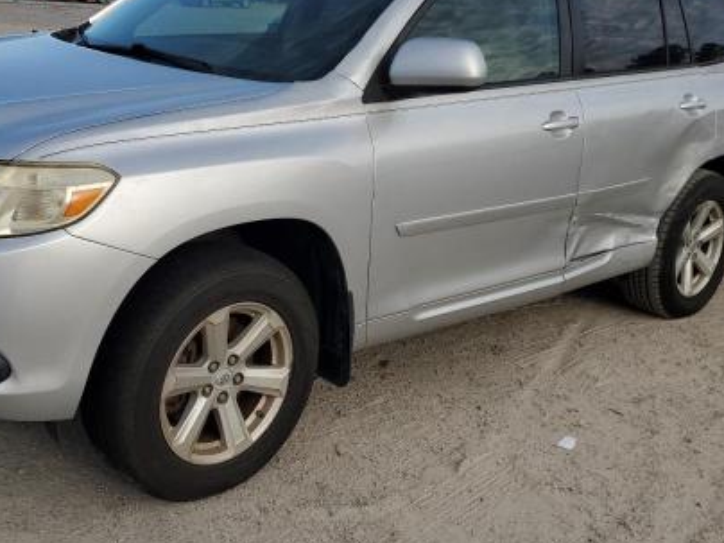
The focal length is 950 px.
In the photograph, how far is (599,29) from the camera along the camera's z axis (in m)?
3.96

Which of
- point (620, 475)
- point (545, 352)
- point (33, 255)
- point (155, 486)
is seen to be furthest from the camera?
point (545, 352)

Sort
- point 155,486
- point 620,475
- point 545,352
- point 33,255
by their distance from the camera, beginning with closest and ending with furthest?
point 33,255, point 155,486, point 620,475, point 545,352

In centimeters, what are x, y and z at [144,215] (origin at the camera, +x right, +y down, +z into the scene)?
(-58, -15, 247)

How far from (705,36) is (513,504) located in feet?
8.81

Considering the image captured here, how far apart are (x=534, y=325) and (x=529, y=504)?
1.61m

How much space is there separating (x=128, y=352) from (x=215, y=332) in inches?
11.6

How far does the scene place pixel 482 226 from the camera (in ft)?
11.3

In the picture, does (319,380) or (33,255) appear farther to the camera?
(319,380)

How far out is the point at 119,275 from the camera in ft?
8.09

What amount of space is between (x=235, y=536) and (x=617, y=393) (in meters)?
1.84

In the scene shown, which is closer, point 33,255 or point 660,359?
point 33,255

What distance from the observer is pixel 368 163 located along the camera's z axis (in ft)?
9.76

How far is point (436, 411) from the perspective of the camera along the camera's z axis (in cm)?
365

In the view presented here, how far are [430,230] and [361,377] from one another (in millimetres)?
879

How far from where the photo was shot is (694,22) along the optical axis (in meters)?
4.57

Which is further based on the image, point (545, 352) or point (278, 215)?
point (545, 352)

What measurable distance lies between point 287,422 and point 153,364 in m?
0.61

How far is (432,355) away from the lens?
4.14 meters

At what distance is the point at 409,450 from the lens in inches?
132

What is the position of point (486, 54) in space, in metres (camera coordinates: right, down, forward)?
(0.45, -0.79, 3.46)

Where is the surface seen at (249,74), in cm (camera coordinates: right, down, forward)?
(-37, -65, 307)

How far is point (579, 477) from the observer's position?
3.27 meters
